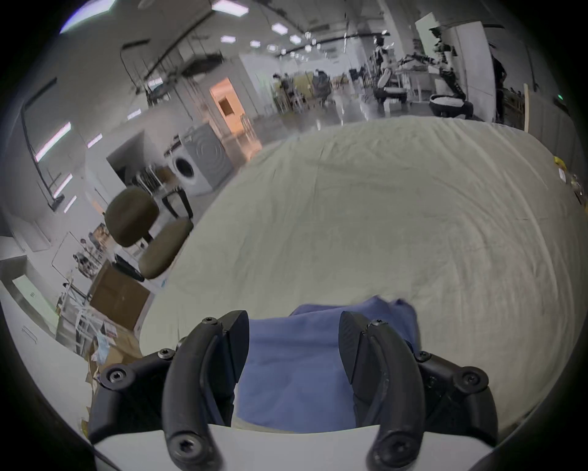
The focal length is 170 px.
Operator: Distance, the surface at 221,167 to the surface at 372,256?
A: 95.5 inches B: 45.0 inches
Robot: A
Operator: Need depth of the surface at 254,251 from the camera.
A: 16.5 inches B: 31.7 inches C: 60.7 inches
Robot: A
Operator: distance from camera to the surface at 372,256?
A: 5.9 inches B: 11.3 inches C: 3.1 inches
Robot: B
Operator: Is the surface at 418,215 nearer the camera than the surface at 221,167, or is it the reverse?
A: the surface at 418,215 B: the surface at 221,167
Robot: A
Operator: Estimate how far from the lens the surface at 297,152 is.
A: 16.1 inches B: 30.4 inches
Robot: B
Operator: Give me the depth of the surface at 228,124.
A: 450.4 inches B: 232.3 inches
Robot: B
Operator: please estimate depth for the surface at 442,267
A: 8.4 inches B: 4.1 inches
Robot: A
